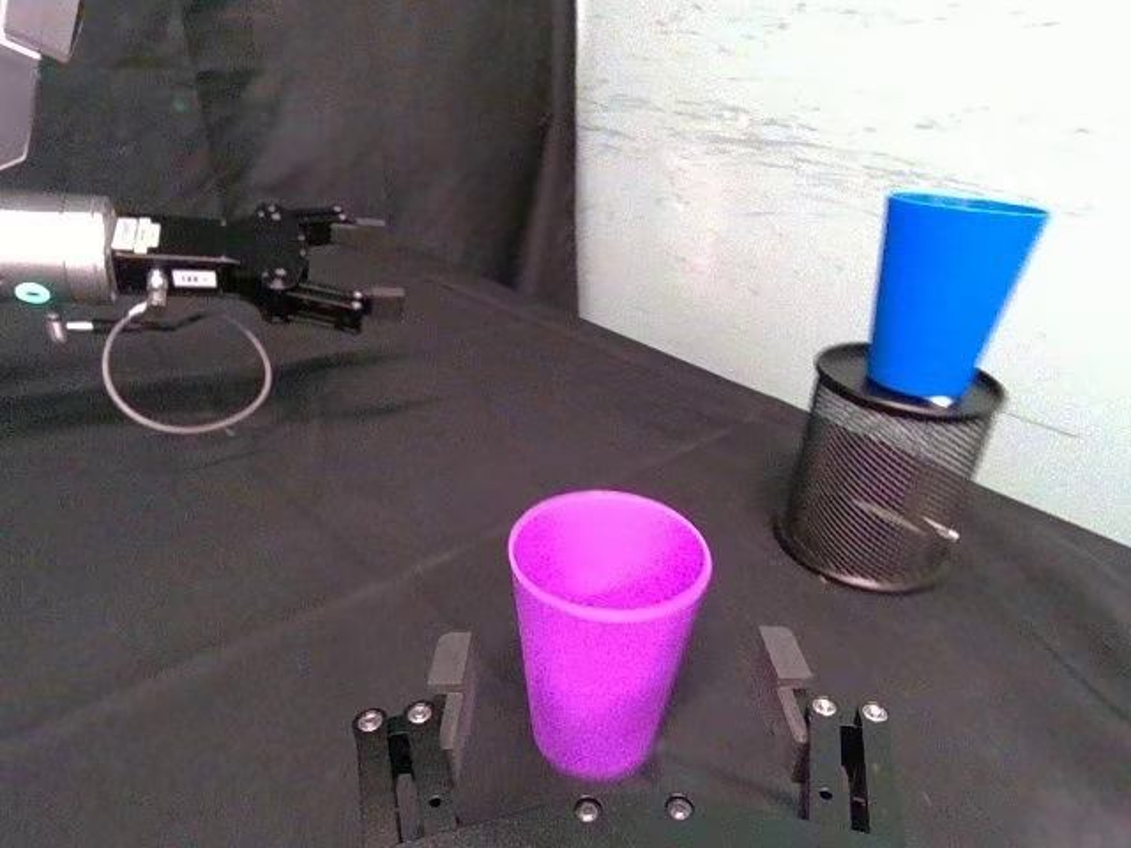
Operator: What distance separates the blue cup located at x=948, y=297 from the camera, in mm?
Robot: I'd estimate 286 millimeters.
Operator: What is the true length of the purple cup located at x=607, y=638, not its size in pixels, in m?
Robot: About 0.093 meters.
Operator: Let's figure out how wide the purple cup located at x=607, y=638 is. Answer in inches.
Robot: Close to 2.1 inches.
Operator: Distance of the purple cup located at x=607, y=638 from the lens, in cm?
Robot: I'd say 19.0 centimeters.
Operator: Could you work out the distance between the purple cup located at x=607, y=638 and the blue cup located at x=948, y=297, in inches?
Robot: Around 8.2 inches.
